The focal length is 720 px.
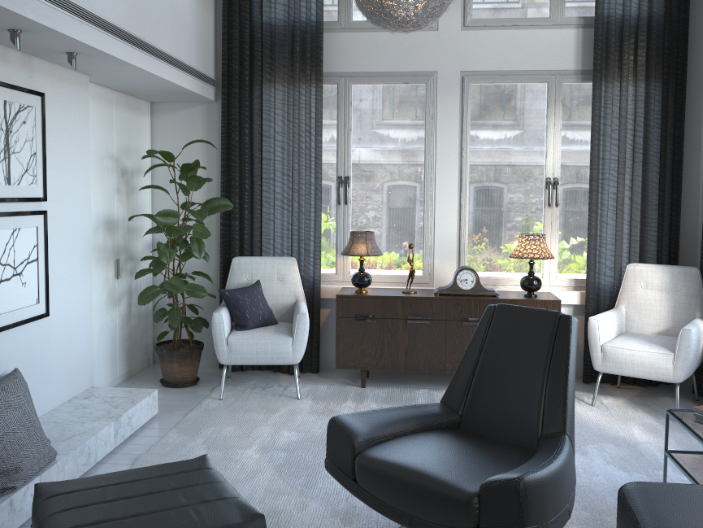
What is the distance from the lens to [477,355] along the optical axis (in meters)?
2.87

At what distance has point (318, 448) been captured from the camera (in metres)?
3.54

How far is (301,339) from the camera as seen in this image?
4.37 m

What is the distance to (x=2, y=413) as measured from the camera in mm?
2707

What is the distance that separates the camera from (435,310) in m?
4.54

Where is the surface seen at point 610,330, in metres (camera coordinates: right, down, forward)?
(1.57, 0.40, 4.40)

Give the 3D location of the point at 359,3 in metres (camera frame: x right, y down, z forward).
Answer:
(0.04, -1.23, 3.37)

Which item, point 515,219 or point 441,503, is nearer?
point 441,503

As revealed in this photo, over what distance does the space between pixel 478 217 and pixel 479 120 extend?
660 mm

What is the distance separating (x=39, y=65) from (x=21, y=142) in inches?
17.0

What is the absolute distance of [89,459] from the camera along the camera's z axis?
322 cm

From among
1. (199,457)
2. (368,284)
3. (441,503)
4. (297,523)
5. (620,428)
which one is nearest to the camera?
(441,503)

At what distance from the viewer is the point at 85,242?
395 cm

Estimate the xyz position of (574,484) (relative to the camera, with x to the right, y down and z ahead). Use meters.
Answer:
(0.74, 0.73, 2.42)

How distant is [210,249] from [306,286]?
0.77 m

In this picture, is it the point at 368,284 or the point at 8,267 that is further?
the point at 368,284

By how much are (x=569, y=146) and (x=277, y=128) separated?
6.49 feet

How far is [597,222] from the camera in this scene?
15.6ft

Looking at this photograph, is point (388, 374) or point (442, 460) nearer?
point (442, 460)

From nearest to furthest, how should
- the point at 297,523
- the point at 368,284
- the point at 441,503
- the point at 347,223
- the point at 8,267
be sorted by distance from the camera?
the point at 441,503, the point at 297,523, the point at 8,267, the point at 368,284, the point at 347,223

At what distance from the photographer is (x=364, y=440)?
2554 mm

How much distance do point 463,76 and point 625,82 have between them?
1.03m

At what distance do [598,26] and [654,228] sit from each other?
135cm
